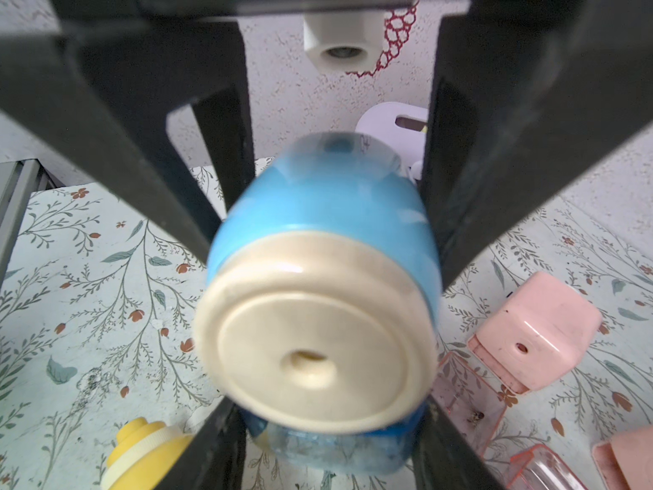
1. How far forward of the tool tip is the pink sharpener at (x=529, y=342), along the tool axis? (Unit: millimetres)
88mm.
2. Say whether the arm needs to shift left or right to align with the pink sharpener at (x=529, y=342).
Right.
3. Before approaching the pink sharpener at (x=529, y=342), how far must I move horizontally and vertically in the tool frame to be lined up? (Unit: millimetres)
140mm to the right; 56mm down.
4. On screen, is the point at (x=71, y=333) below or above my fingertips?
Above.
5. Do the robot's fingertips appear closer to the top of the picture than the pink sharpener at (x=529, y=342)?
No.
